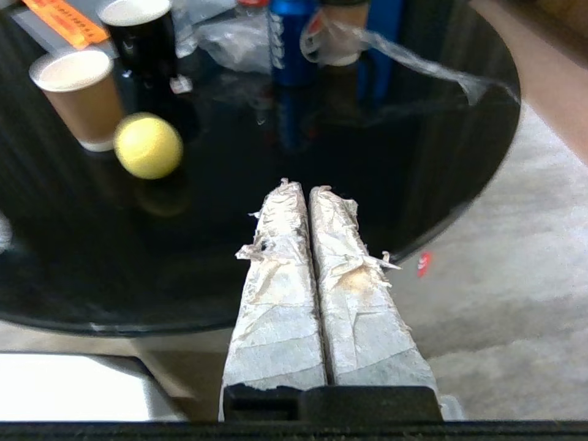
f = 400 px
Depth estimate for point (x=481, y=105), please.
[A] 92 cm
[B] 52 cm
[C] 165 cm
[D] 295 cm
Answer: [B] 52 cm
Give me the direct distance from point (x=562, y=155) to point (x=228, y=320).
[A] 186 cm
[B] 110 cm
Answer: [B] 110 cm
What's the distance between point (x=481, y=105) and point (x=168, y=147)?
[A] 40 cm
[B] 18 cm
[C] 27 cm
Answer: [A] 40 cm
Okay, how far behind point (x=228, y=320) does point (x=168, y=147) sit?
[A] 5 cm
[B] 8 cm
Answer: [B] 8 cm
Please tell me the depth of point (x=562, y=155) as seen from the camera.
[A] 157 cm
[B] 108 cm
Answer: [B] 108 cm
